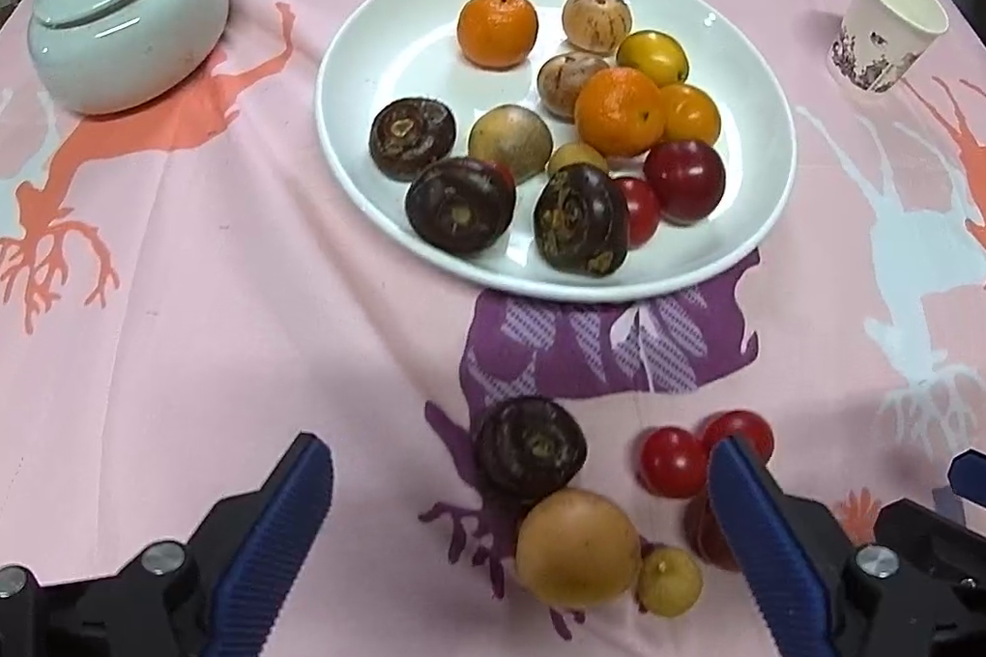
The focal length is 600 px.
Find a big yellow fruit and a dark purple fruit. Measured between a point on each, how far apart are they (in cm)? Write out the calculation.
Big yellow fruit: pixel (654, 54), depth ≈ 30.2 cm
Dark purple fruit: pixel (579, 211), depth ≈ 24.5 cm
Offset in the image plane ≈ 10.7 cm
Depth offset = 30.2 - 24.5 = 5.7 cm
Straight-line distance = sqrt(offset in the image plane^2 + depth offset^2) = sqrt(10.7^2 + 5.7^2) = 12.1 cm
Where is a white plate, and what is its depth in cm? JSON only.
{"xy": [391, 49], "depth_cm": 32.0}
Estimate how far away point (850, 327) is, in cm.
28.0
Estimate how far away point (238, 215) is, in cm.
27.1
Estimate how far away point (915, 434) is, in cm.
25.4
